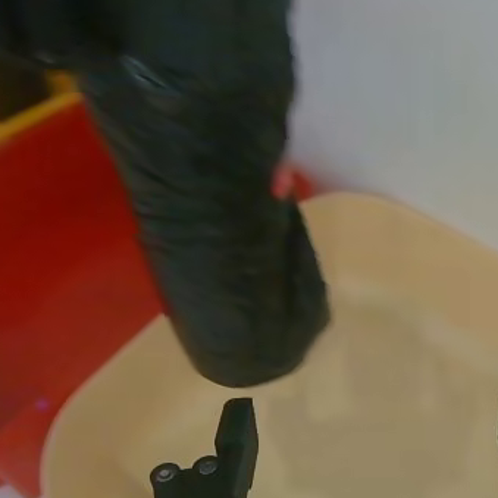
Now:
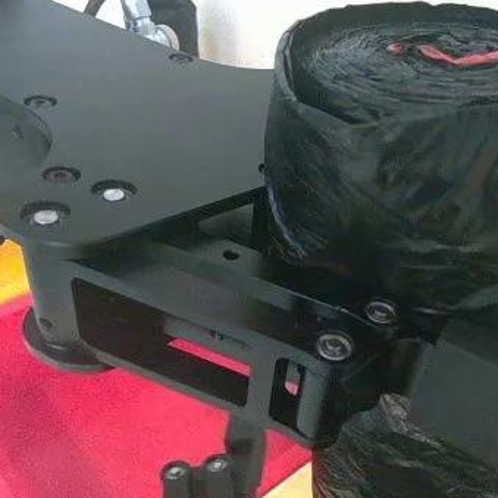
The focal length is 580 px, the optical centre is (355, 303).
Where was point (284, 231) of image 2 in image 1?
out of view
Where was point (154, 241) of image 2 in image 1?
out of view
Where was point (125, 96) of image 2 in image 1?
out of view
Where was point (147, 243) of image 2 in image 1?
out of view
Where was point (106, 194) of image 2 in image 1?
out of view
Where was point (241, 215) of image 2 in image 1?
out of view
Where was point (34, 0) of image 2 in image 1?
out of view
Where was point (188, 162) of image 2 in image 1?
out of view
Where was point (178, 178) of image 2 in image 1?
out of view
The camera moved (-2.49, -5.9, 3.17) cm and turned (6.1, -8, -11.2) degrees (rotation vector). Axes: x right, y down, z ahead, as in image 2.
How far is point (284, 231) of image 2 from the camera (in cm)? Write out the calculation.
Match in image 1: out of view, so can't triangulate
Depth ~ 9.4 cm
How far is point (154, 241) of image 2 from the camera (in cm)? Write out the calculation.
Match in image 1: out of view, so can't triangulate
Depth ~ 9.3 cm
